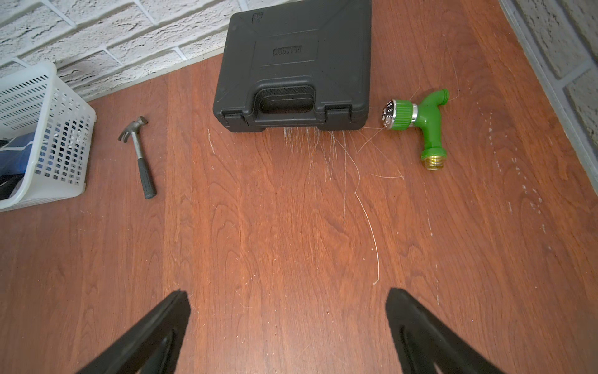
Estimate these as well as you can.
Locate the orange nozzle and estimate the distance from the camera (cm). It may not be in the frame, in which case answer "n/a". n/a
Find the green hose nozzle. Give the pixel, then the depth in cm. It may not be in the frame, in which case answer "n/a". (417, 123), 29.3 centimetres
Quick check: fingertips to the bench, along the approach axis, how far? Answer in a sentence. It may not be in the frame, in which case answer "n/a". n/a
